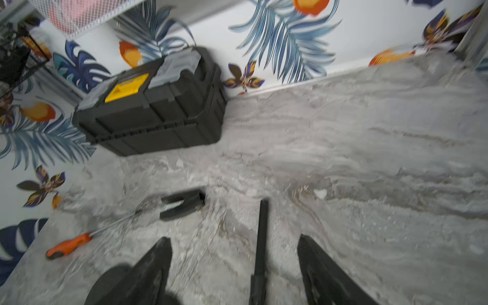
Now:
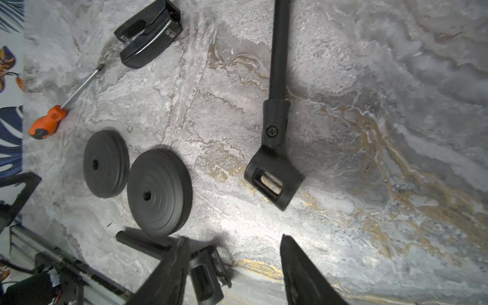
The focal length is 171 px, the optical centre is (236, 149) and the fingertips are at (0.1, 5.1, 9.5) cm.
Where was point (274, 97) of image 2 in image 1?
[257, 273]
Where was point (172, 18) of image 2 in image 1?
[201, 198]
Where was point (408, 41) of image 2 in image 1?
[327, 252]
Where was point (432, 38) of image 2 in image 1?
[337, 254]
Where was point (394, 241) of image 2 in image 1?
out of view
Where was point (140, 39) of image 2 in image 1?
[177, 207]
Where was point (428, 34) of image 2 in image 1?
[335, 251]
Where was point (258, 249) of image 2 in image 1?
out of view
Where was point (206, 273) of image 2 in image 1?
out of view
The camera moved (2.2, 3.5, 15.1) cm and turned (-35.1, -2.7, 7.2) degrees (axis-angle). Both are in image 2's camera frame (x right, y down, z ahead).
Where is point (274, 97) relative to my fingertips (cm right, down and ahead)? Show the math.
Match in image 1: (257, 273)
Lens distortion: small, but non-square pixels can throw off triangulation
Depth ≈ 16.4 cm
Right of the camera ≈ 3.6 cm
Down from the camera ≈ -4.6 cm
From the fingertips = (right, down, depth) − fingertips = (3.6, -4.6, 16.4) − (0.1, 5.1, 9.5) = (3.5, -9.7, 6.9) cm
Between the fingers? no
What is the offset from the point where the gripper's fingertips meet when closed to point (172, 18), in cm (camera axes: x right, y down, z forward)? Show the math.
Match in image 1: (201, 198)
Lens distortion: small, but non-square pixels can throw off triangulation
Depth ≈ 22.3 cm
Right of the camera ≈ -8.3 cm
Down from the camera ≈ -16.0 cm
From the fingertips = (right, down, depth) − fingertips = (-8.3, -16.0, 22.3) − (0.1, 5.1, 9.5) = (-8.4, -21.1, 12.8) cm
Between the fingers? no
